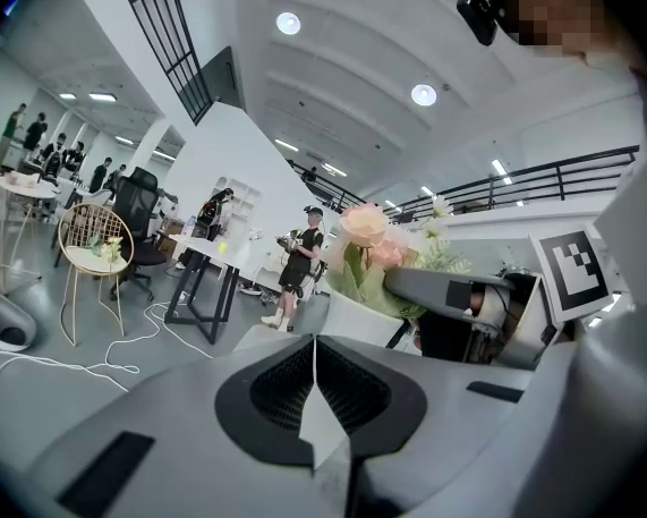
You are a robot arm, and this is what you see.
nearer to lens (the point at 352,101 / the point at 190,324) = the point at 190,324
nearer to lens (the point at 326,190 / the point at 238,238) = the point at 238,238
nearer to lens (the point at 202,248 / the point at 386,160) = the point at 202,248
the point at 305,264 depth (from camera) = 2.2 metres
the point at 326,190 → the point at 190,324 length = 5.8 metres
